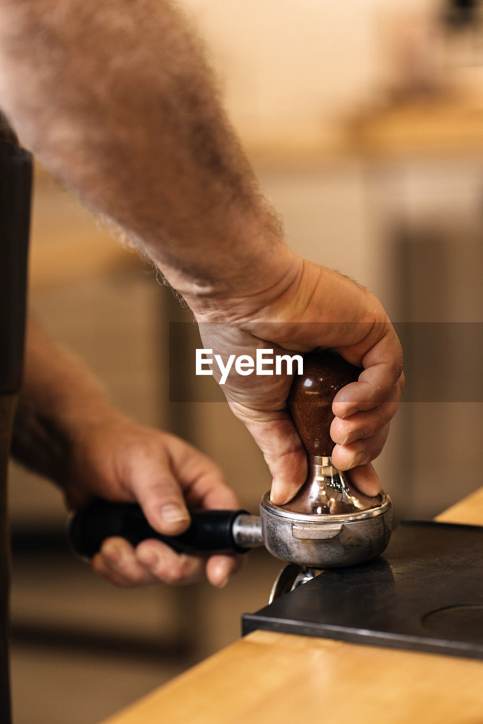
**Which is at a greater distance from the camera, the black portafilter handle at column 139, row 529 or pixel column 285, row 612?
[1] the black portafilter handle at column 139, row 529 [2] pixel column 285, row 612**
[1] the black portafilter handle at column 139, row 529

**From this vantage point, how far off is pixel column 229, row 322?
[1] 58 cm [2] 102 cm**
[1] 58 cm

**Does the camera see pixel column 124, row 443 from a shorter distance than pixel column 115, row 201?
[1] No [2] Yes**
[1] No

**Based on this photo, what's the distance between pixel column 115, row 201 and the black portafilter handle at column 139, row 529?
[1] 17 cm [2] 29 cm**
[2] 29 cm

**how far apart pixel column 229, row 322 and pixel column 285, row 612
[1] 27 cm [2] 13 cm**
[2] 13 cm

